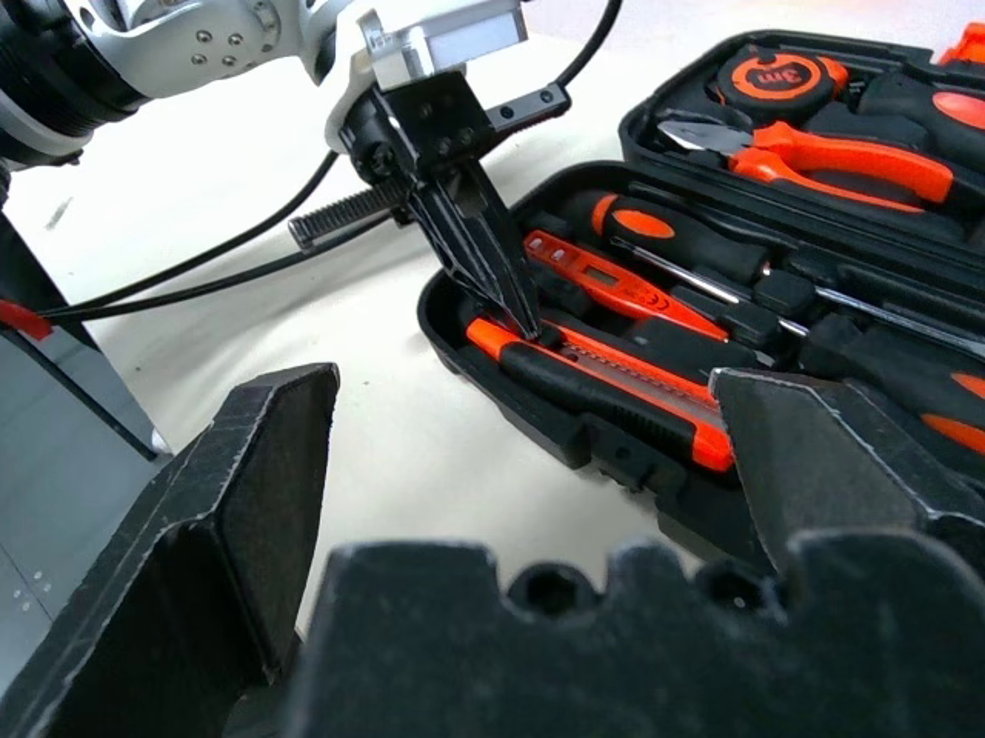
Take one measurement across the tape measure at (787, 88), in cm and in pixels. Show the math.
True size ~ 5.9 cm
Opposite edges: (717, 78), (834, 95)
Size in the image = sqrt((834 - 717)**2 + (95 - 78)**2) = 118 px
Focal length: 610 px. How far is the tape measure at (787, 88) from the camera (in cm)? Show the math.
Depth = focal length * true size / size in the image = 610 * 5.9 / 118 = 30.5 cm
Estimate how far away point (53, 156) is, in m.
0.261
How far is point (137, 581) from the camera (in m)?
0.054
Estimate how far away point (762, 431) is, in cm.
8.7
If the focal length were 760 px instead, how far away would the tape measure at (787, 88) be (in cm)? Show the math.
Depth = focal length * true size / size in the image = 760 * 5.9 / 118 = 38.0 cm
